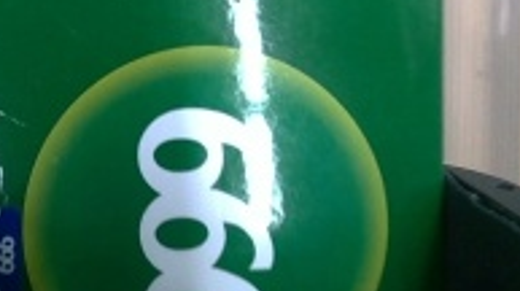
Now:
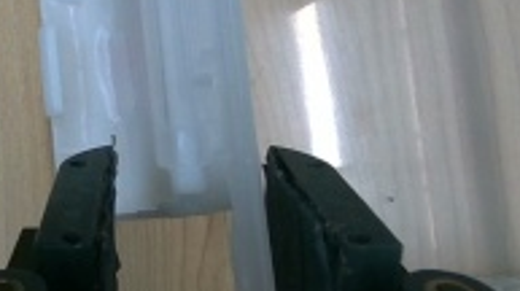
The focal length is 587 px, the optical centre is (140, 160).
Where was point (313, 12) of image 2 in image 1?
out of view
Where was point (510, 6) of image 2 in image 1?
out of view
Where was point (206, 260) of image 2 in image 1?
out of view
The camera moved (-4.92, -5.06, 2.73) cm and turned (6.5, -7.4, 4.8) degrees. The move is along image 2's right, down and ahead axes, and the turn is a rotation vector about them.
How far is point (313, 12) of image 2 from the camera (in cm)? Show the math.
Same point in image 1: out of view, so can't triangulate
Depth: about 17.6 cm
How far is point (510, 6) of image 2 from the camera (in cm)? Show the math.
Same point in image 1: out of view, so can't triangulate
Depth: about 17.1 cm
